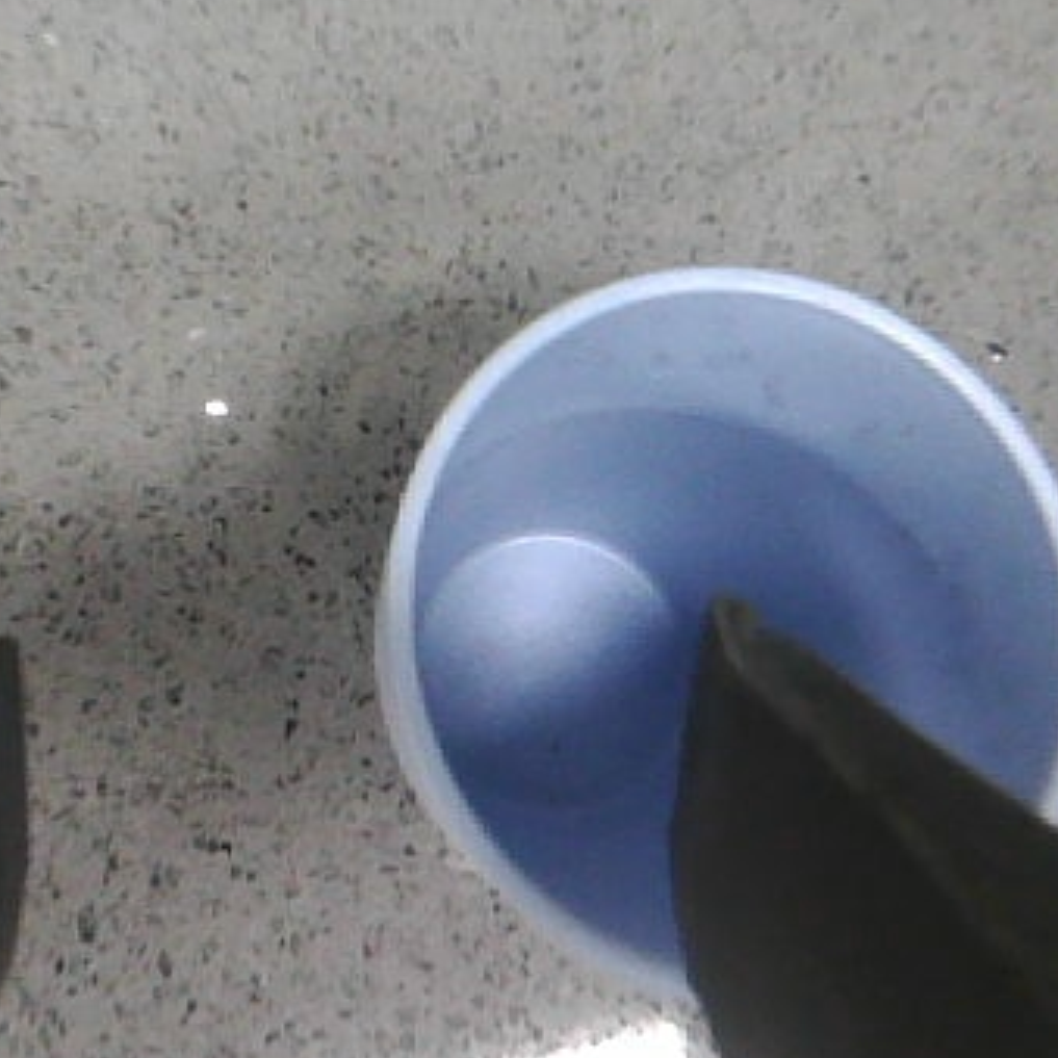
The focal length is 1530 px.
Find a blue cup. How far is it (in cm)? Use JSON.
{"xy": [694, 435], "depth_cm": 22.3}
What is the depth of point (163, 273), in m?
0.28
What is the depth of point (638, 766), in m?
0.26
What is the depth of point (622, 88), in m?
0.30
